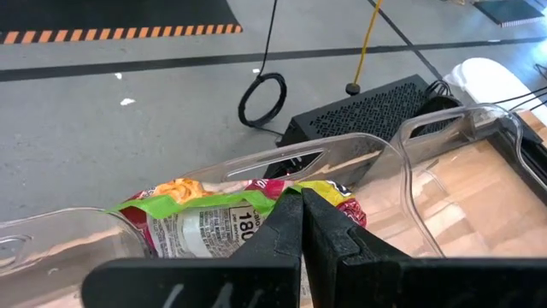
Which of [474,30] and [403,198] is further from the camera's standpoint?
[474,30]

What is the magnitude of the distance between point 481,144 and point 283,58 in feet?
4.870

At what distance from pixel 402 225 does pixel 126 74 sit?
1436mm

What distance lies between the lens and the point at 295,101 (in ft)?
5.123

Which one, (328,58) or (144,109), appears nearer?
(144,109)

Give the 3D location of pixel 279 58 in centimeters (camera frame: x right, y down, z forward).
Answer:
(2.6, -61.5, 174.0)

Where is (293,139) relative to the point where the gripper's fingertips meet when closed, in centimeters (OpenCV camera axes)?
(3.9, -6.6, 64.8)

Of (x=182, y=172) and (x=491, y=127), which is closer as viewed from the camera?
(x=491, y=127)

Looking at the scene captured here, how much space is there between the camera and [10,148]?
3.314 ft

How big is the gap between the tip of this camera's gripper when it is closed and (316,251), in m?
0.033

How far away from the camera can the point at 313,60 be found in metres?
1.817

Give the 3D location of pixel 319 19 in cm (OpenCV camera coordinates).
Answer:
(33.5, -105.6, 212.3)

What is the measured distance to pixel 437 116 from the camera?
9.80 inches

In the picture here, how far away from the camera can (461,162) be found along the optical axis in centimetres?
37.9

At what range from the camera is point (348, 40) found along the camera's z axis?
6.788 feet

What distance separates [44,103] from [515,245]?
5.034ft

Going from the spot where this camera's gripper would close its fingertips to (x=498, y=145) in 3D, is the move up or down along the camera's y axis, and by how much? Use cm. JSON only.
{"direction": "up", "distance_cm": 3.6}

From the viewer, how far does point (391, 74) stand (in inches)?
78.39

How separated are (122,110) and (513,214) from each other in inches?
52.96

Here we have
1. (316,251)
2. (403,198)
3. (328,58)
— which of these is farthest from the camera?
(328,58)

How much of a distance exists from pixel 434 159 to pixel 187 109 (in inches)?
45.94

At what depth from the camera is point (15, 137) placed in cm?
103.8

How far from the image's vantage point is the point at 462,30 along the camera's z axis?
2.815 metres

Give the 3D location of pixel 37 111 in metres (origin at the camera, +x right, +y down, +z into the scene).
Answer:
(-0.973, -0.182, 1.114)

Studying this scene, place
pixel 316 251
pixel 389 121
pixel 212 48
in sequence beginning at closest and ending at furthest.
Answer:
pixel 316 251
pixel 389 121
pixel 212 48

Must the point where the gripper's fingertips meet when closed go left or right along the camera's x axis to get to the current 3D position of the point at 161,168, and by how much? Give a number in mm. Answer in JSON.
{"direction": "left", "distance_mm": 474}

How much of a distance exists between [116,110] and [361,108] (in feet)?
3.411
